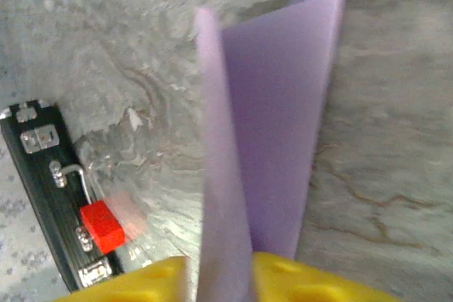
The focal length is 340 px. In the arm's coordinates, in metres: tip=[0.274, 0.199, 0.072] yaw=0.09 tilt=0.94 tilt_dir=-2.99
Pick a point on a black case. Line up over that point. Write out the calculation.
Black case: at (55, 203)
Where the gripper would land: (344, 194)
Offset right in the image ≈ -0.358 m
Offset up in the image ≈ -0.198 m
Image right, in the arm's axes = (cos(yaw), sin(yaw)) = (cos(0.09), sin(0.09)) = (0.996, 0.090)
Image up, in the arm's axes = (-sin(yaw), cos(yaw)) = (-0.090, 0.996)
Move = offset right × image right + offset up × image up = -0.358 × (0.996, 0.090) + (-0.198) × (-0.090, 0.996) = (-0.339, -0.229) m
Target = tip + move = (0.274, 0.199) + (-0.339, -0.229) = (-0.065, -0.030) m
Length of the move = √((-0.339)² + (-0.229)²) = 0.409 m
Already lined up (within 0.02 m)? 0.409 ≥ 0.02, so no
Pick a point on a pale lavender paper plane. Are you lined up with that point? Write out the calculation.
Pale lavender paper plane: at (265, 65)
Where the gripper would land: (344, 194)
Offset right in the image ≈ -0.032 m
Offset up in the image ≈ 0.042 m
Image right, in the arm's axes = (cos(yaw), sin(yaw)) = (cos(0.09), sin(0.09)) = (0.996, 0.090)
Image up, in the arm's axes = (-sin(yaw), cos(yaw)) = (-0.090, 0.996)
Move = offset right × image right + offset up × image up = -0.032 × (0.996, 0.090) + 0.042 × (-0.090, 0.996) = (-0.036, 0.039) m
Target = tip + move = (0.274, 0.199) + (-0.036, 0.039) = (0.238, 0.238) m
Length of the move = √((-0.036)² + 0.039²) = 0.053 m
Lined up (within 0.02 m)? 0.053 ≥ 0.02, so no
